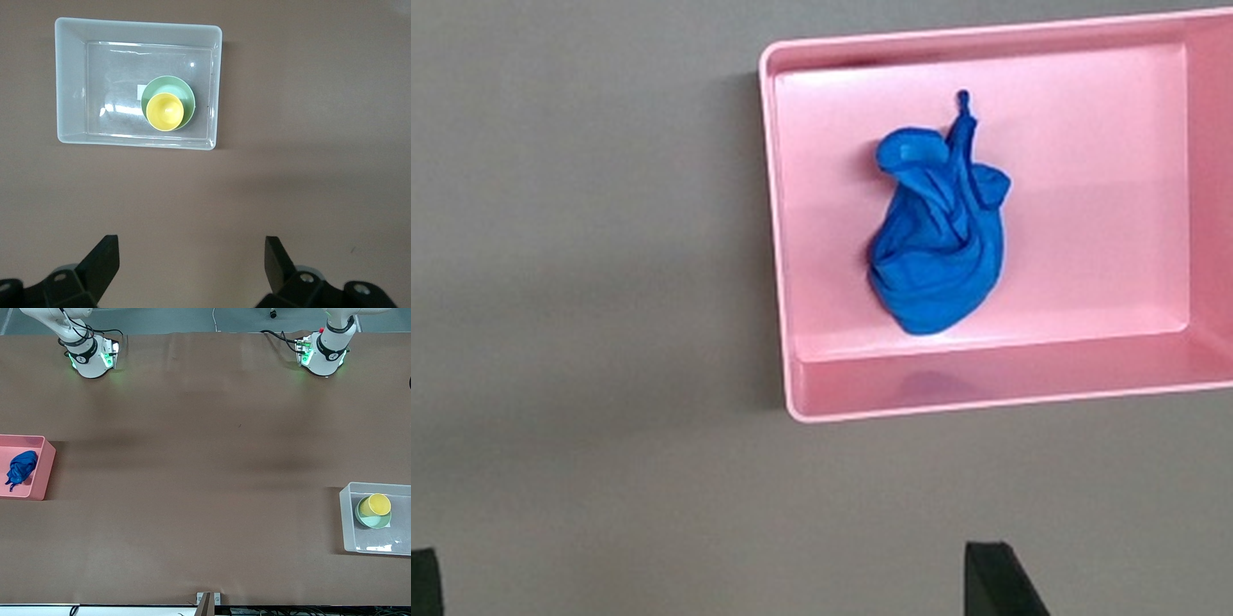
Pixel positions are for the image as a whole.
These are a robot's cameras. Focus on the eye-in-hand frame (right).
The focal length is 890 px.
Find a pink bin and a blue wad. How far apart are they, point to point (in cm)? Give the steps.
Pink bin: pixel (1021, 388), depth ~ 59.9 cm
Blue wad: pixel (943, 239), depth ~ 60.2 cm
Gap across the image ~ 11.4 cm
Depth gap = 60.2 - 59.9 = 0.3 cm
Distance = sqrt(gap across the image**2 + depth gap**2) = sqrt(11.4**2 + 0.3**2) = 11.4 cm
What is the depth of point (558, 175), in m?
0.65
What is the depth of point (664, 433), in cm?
67.7
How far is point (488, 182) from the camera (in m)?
0.65
